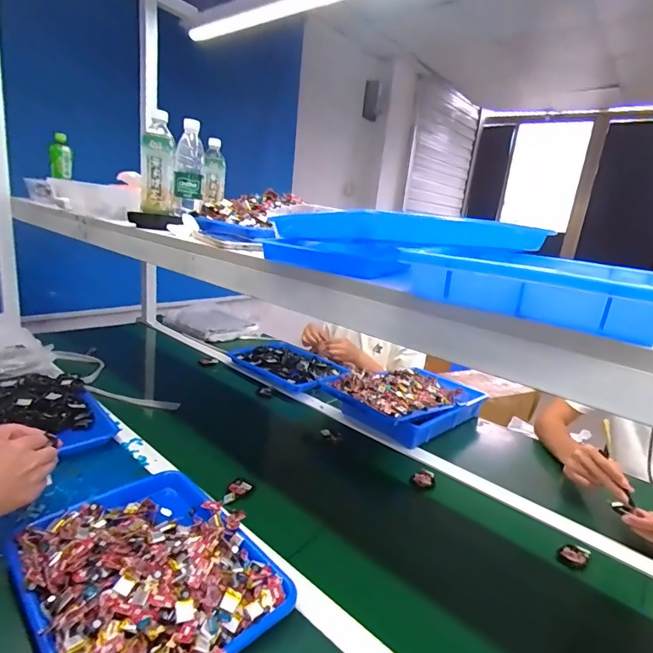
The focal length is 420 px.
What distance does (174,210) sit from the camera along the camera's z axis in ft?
2.712

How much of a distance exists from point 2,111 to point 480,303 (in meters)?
1.320

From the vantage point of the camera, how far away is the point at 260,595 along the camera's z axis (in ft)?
1.677

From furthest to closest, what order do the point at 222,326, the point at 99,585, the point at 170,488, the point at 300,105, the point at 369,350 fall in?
the point at 300,105, the point at 222,326, the point at 369,350, the point at 170,488, the point at 99,585

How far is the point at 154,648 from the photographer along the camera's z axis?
439 millimetres

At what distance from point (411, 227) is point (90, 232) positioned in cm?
76.6

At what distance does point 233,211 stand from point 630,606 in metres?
0.887

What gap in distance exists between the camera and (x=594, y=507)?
0.817 metres

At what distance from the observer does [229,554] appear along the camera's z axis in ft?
1.790

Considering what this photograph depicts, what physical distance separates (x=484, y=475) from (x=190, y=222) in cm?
89.1

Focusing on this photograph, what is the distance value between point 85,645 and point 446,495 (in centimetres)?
58.8

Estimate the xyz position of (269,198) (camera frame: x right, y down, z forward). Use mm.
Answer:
(-113, -252, 835)

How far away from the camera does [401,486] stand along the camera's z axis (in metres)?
0.785

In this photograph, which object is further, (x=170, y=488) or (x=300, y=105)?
(x=300, y=105)

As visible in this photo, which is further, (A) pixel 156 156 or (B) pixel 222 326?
(B) pixel 222 326

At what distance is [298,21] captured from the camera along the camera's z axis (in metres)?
2.083

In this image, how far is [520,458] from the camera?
1039 millimetres

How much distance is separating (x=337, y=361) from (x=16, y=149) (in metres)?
1.101

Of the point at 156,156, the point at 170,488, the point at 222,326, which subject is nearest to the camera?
the point at 170,488

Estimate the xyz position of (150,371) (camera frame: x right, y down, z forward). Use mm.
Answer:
(-675, 173, 1616)

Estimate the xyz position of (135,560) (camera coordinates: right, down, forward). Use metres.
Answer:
(-0.228, 0.280, 0.506)

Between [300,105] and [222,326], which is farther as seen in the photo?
[300,105]

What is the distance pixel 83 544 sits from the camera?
53.0cm
